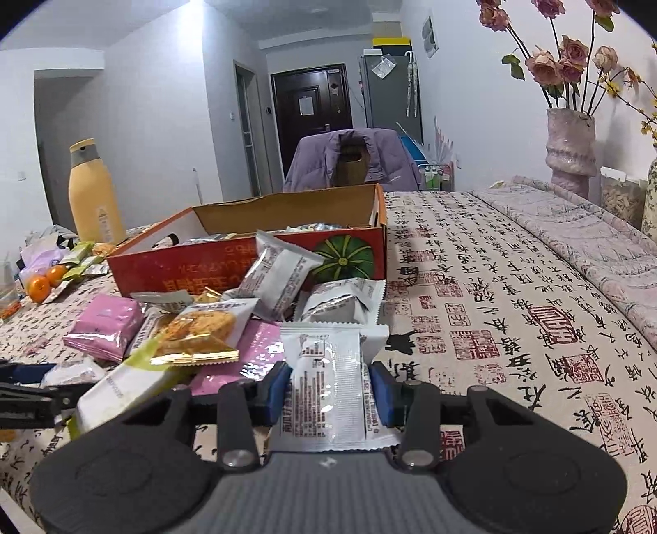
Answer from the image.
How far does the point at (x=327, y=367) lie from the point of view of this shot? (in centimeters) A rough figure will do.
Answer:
13 cm
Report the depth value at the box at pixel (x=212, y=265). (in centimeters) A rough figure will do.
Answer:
28 cm
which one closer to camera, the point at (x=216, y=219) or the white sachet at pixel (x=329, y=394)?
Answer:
The white sachet at pixel (x=329, y=394)
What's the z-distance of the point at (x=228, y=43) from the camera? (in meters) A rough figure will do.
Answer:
2.42 m
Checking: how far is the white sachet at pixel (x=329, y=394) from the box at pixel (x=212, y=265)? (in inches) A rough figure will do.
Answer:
8 in
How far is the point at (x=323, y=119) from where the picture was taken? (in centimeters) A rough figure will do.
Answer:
411 cm
